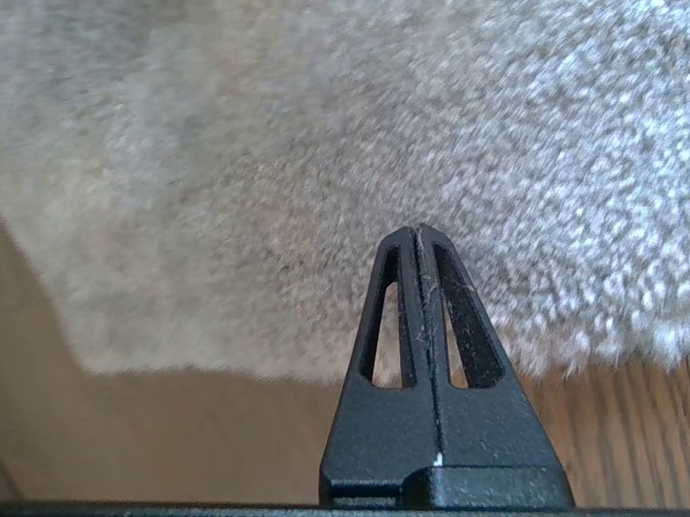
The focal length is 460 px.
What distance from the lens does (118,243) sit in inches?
7.84

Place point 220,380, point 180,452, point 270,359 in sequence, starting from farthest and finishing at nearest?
point 180,452
point 220,380
point 270,359

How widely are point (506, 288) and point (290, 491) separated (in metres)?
0.16

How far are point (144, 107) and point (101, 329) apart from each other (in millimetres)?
147

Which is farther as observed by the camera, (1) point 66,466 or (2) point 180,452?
(1) point 66,466

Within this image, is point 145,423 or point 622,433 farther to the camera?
point 145,423

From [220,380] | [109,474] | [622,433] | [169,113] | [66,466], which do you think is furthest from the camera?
[66,466]

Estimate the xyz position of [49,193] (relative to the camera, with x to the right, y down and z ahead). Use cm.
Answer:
(-13.4, -3.0, 22.0)

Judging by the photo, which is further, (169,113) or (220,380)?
(220,380)

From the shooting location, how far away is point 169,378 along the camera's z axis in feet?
0.80

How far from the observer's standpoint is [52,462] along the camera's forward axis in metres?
0.45

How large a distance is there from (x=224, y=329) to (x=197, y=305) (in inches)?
0.58

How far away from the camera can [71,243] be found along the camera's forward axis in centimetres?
22.8

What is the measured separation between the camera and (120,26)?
0.15 m

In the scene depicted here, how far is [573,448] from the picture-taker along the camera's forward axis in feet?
0.40

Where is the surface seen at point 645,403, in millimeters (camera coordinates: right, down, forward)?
(72, 35, 106)

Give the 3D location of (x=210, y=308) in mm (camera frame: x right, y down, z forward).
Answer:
(-51, 19, 181)

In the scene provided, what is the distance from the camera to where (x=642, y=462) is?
0.11 meters

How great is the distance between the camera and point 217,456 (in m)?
0.25

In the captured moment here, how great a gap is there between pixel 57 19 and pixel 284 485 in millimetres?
210

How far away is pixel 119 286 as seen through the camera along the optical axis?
21.6 cm

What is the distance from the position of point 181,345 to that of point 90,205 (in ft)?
0.23
